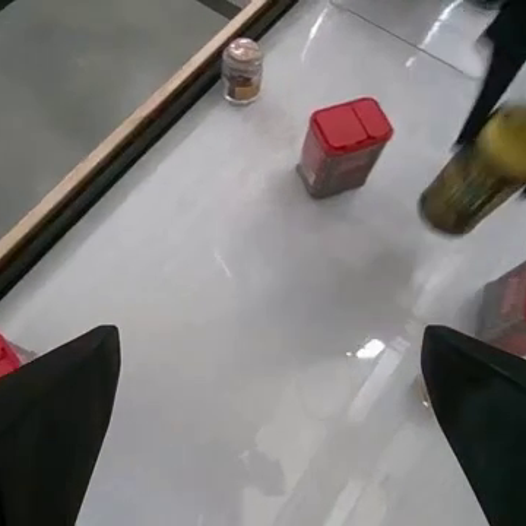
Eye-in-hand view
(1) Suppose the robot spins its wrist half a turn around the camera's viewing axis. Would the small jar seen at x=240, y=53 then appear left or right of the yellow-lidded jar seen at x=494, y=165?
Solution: right
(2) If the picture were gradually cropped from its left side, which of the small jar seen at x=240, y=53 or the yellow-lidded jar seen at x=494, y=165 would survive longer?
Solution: the yellow-lidded jar
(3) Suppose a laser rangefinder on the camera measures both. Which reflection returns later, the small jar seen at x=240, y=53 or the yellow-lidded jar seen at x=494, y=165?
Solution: the small jar
